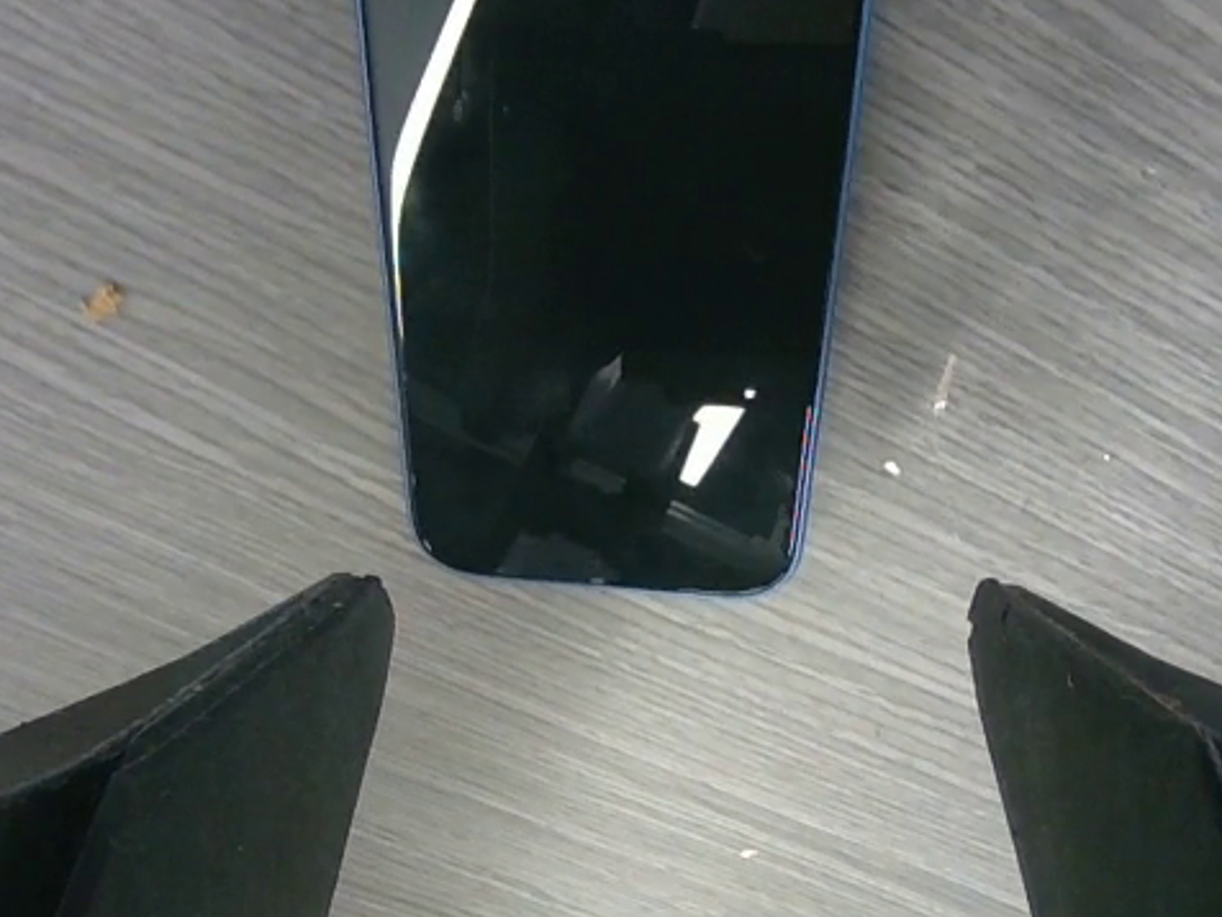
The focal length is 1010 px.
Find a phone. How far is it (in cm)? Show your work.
Position in the image: (614, 39)
Edge pixels: (383, 223), (840, 223)
Size in pixels = 840 − 383 = 457 px
Physical size ≈ 7.0 cm
Depth = focal length × physical size ÷ size in pixels = 1010 × 7.0 ÷ 457 = 15.5 cm
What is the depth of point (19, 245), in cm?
16.7
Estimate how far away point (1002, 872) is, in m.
0.225
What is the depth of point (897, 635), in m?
0.196
